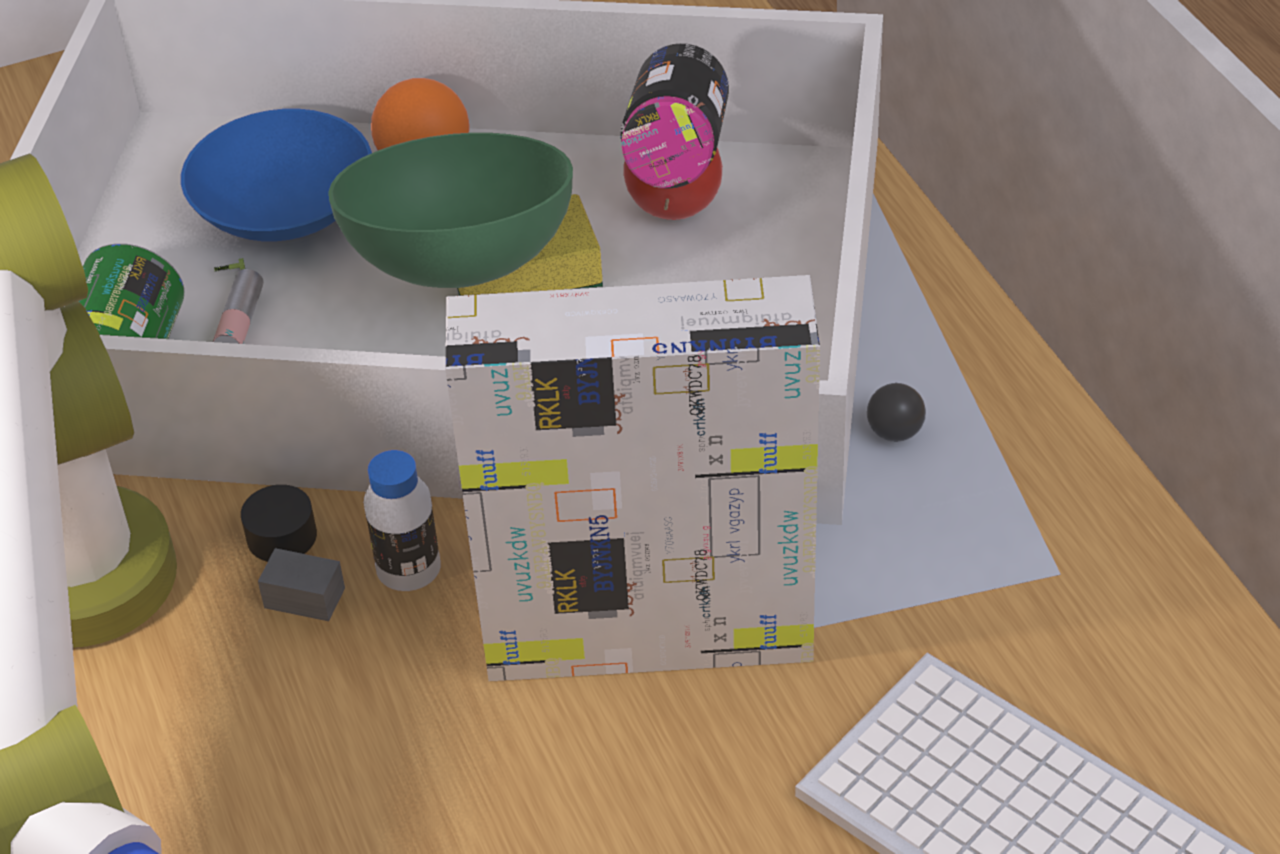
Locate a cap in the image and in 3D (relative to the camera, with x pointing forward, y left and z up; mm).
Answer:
(278, 521), at (1510, 235, -62)

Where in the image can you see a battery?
[239, 307]

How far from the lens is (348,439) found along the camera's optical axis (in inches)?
60.03

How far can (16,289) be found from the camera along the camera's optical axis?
1.30 m

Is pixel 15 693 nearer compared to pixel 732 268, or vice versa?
pixel 15 693

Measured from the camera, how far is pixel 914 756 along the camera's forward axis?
1370mm

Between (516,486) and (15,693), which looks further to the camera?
(516,486)

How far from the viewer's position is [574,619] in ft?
4.60

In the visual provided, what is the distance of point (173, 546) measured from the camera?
1517mm

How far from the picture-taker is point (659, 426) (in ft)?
4.22

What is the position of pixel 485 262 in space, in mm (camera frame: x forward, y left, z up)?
(1556, 104, 110)

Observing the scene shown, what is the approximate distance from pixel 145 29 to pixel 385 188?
276 millimetres

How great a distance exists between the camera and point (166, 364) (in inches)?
58.90

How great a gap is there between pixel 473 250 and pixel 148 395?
233 mm

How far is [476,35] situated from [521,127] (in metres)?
0.09

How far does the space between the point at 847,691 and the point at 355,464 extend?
0.36m

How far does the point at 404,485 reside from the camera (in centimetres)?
143.9

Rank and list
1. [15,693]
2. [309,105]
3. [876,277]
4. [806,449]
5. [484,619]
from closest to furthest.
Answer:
[15,693]
[806,449]
[484,619]
[876,277]
[309,105]

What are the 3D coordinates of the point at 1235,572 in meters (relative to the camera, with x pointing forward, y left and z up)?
(1.860, -0.477, -0.117)
